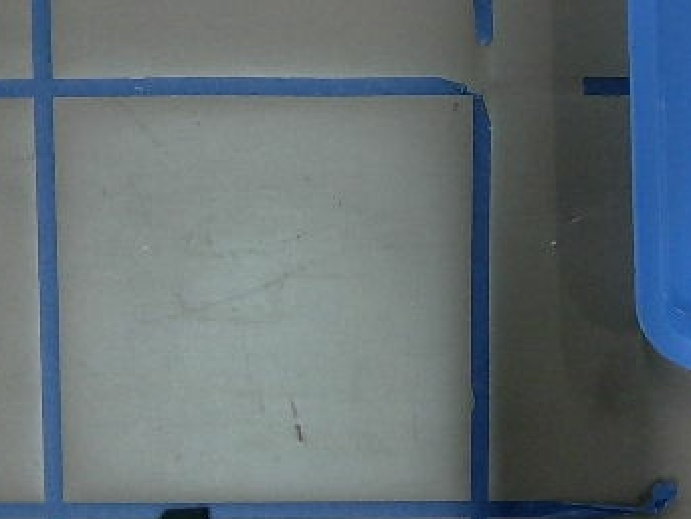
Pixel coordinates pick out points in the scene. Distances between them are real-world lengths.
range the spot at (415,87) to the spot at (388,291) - 0.115 m
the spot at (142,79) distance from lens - 0.524 m
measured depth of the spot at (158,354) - 0.547 m
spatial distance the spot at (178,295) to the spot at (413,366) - 0.138 m
